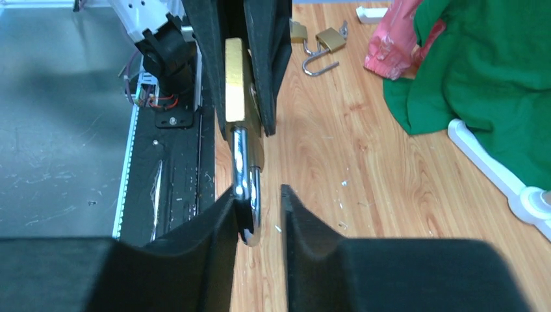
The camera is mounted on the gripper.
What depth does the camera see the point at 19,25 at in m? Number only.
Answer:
0.630
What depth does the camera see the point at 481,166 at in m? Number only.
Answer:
0.503
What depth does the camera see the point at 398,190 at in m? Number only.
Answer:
0.487
